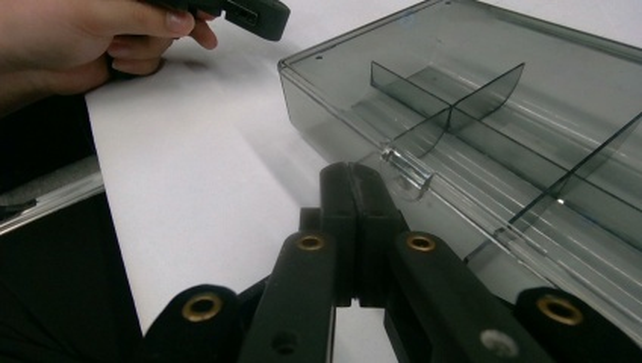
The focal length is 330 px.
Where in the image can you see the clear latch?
[408, 173]

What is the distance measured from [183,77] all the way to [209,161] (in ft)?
0.339

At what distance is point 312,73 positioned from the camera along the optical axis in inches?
6.84

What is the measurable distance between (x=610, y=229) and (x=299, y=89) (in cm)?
15.0

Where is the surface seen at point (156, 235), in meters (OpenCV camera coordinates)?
(-0.081, 0.027, 0.161)

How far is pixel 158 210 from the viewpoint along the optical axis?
171 millimetres

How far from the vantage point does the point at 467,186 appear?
0.163 metres

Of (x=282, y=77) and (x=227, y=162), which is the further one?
(x=227, y=162)

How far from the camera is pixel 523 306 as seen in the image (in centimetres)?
5.7

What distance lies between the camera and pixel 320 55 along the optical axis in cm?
17.1

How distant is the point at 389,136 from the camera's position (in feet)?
0.627

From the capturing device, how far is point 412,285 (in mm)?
61

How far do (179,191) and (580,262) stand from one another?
0.624ft

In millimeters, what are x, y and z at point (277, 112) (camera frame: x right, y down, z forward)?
(-28, -45, 217)

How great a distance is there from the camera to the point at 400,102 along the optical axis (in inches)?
8.19

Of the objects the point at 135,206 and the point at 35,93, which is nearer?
the point at 135,206

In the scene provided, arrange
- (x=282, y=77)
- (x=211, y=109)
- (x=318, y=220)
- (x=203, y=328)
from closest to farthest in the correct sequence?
(x=203, y=328), (x=318, y=220), (x=282, y=77), (x=211, y=109)

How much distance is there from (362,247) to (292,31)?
26.5cm
